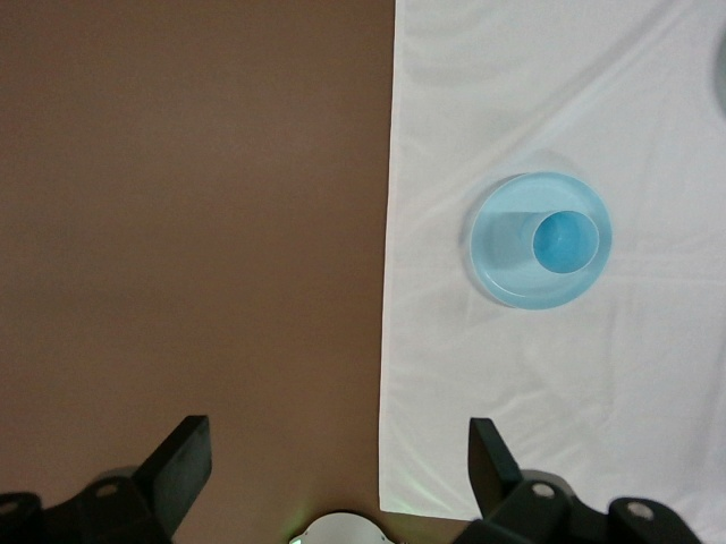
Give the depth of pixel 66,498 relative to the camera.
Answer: ~74.2 centimeters
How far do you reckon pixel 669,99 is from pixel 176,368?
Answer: ~77.4 centimeters
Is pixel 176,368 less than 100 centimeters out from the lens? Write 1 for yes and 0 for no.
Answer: 1
